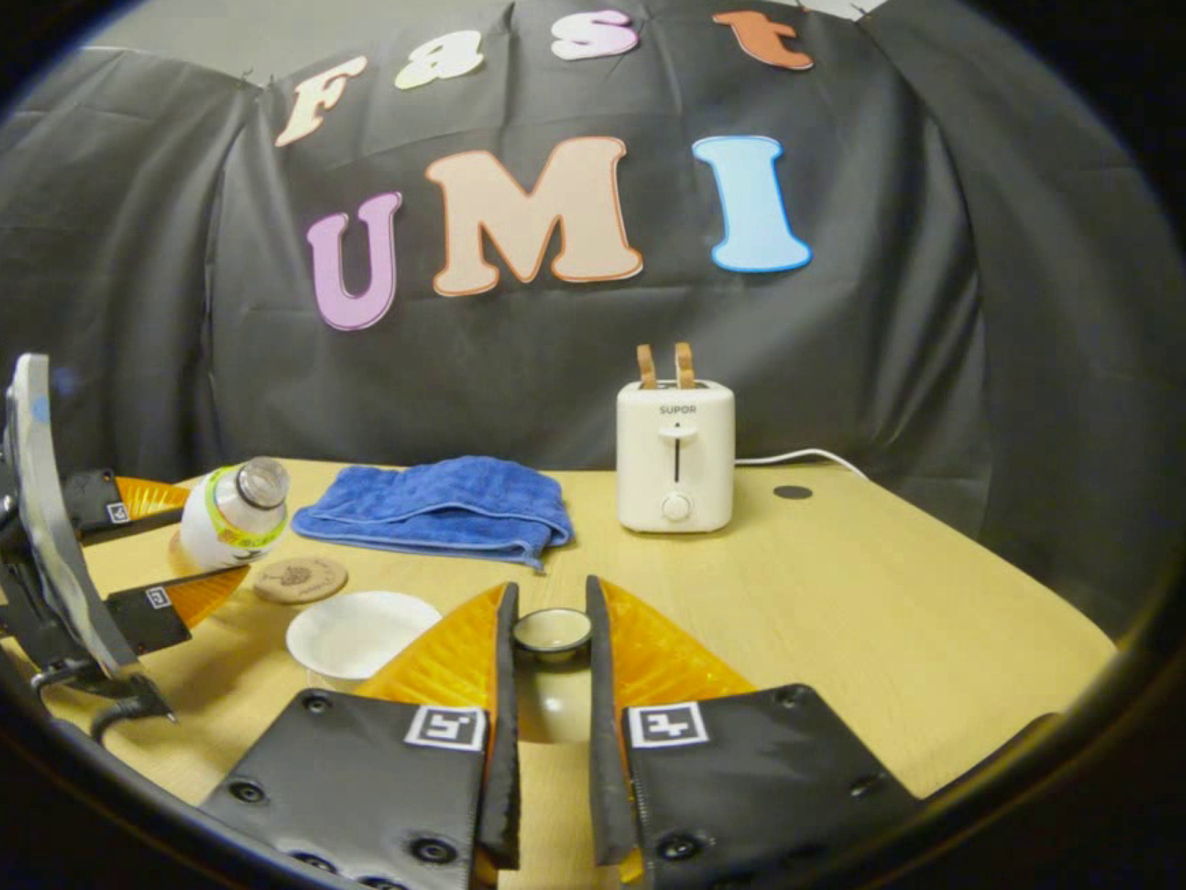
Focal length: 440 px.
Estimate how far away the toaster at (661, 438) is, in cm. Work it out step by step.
Actual size ≈ 12.6 cm
Endpoints: (616, 438), (736, 438)
Size in pixels = 736 − 616 = 120 px
Distance = focal length × actual size / size in pixels = 440 × 12.6 / 120 = 46.2 cm
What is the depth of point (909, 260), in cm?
49.8
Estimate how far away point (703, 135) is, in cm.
61.5
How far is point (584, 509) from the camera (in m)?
0.54
